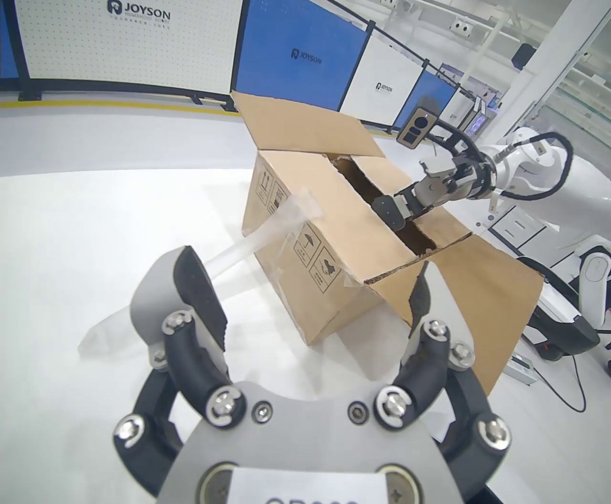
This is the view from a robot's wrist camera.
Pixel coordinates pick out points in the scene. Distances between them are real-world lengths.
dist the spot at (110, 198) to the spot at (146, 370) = 11.7 inches
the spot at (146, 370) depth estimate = 9.5 inches
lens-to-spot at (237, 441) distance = 2.1 inches
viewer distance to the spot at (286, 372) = 11.4 inches
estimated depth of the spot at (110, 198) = 14.4 inches
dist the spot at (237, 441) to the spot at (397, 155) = 135.1 inches
